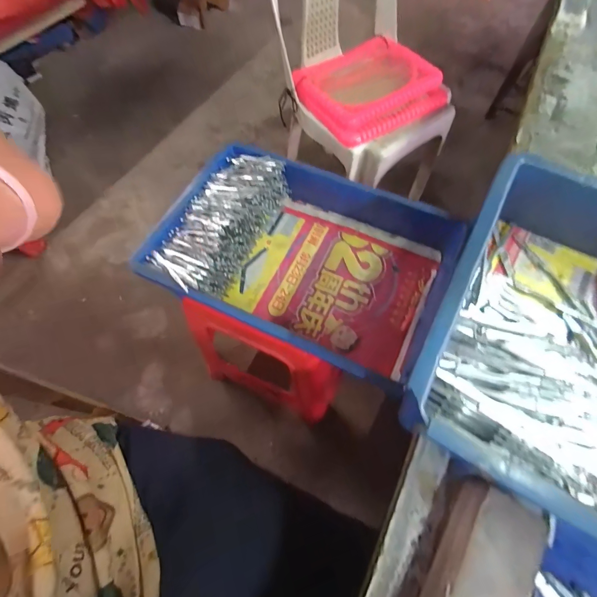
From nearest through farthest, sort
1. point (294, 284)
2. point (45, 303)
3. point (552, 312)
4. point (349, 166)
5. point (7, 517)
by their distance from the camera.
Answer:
point (7, 517) → point (552, 312) → point (294, 284) → point (349, 166) → point (45, 303)

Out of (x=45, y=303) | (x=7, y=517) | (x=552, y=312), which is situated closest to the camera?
(x=7, y=517)

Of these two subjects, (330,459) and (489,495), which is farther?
(330,459)

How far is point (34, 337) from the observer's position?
3.377 ft

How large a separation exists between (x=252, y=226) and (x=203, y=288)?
0.14 metres

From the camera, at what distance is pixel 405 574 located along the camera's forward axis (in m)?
0.23

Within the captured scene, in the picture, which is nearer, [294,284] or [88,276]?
[294,284]

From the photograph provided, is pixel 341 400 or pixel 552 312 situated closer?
pixel 552 312

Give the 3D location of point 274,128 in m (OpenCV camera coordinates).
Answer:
(-0.110, -0.793, 1.503)

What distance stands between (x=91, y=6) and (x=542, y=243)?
2.36 metres

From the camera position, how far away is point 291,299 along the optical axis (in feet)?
1.67

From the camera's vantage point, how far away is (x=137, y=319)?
1005 mm

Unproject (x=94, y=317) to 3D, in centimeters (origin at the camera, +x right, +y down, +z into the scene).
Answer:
(-66.5, 6.2, 104.9)

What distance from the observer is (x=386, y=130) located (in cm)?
80.4

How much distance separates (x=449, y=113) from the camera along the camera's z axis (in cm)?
87.0

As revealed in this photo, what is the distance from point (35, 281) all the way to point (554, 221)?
4.661 ft

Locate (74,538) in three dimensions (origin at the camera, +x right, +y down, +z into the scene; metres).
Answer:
(-0.189, 0.203, 0.271)

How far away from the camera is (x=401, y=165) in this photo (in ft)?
3.37

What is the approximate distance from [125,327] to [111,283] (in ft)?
0.66

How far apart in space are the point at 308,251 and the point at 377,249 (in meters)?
0.12

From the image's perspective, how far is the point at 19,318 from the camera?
1.06 m

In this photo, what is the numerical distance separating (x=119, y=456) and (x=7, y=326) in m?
1.03

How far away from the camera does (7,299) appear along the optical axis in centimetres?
110.1
